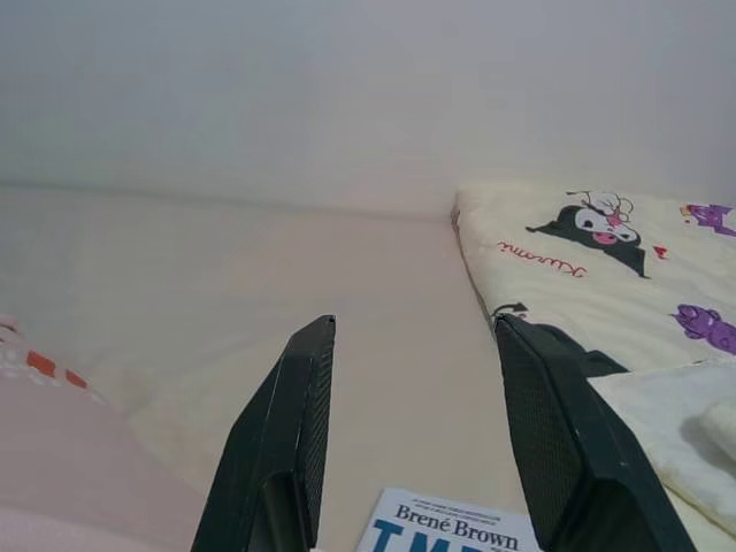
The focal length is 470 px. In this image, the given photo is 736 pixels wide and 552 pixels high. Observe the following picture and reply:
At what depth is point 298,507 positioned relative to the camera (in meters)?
0.069

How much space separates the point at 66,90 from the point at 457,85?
74.0cm

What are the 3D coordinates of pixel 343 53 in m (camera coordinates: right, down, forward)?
(-0.049, -0.395, 0.843)

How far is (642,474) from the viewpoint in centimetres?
6.5

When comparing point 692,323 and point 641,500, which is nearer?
point 641,500

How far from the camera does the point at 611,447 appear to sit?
68 millimetres

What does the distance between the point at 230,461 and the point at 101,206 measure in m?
0.996

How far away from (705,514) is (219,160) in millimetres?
914

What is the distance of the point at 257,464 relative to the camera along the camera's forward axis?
6.7cm

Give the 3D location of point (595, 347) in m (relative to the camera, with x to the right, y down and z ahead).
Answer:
(0.302, 0.107, 0.613)

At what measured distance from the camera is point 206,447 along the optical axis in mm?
479

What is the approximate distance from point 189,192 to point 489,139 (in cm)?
63.5

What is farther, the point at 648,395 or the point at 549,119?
the point at 549,119

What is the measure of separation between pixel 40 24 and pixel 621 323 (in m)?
1.093

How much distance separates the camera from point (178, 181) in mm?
956

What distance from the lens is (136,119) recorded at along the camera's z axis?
88.6cm

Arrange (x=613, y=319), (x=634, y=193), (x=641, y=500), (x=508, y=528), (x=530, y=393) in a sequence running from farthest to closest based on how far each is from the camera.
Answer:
(x=634, y=193) > (x=613, y=319) > (x=508, y=528) > (x=530, y=393) > (x=641, y=500)

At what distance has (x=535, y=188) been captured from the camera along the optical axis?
38.32 inches

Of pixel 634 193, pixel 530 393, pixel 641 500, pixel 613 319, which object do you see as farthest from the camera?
pixel 634 193

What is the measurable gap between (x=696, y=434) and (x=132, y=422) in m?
0.575

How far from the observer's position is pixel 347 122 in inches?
35.55

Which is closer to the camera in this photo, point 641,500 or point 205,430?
point 641,500

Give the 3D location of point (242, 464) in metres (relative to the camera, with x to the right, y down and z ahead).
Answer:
(-0.019, 0.029, 0.067)
